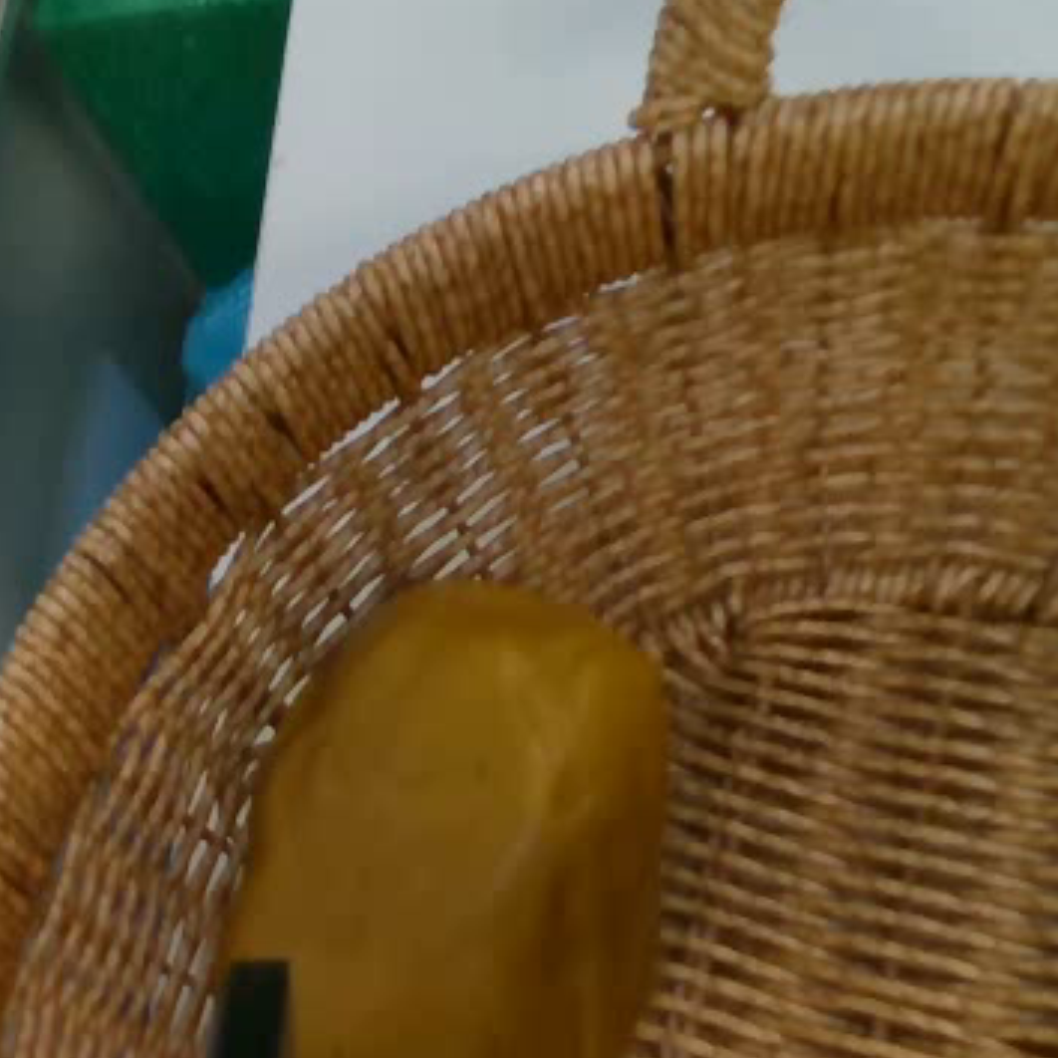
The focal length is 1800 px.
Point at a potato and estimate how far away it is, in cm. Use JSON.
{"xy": [455, 862], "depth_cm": 25.1}
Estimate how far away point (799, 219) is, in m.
0.273
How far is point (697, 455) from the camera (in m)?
0.305
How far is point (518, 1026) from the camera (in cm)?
25.0
